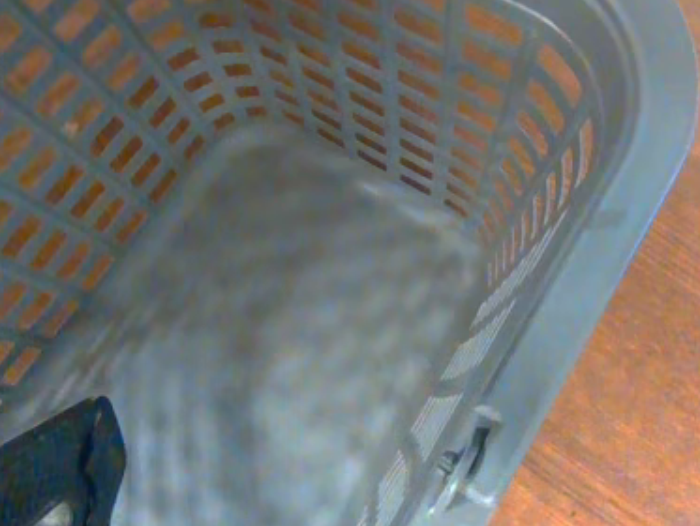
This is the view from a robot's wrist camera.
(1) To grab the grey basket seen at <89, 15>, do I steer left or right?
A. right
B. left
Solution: B.
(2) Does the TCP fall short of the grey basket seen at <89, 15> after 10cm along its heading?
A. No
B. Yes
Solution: B.
